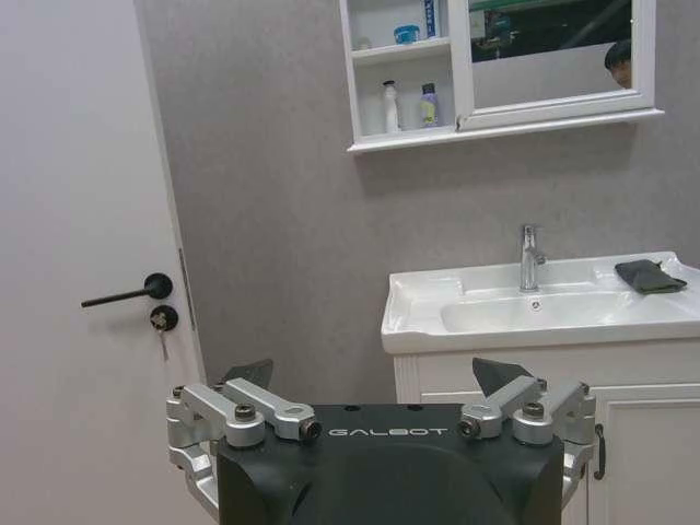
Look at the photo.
The estimated depth of the spot at (334, 388) from the camera is 1.427 m.
The distance between the lens and the spot at (673, 251) is 1.195 m.
The photo places the spot at (512, 299) at a depth of 1.161 m.
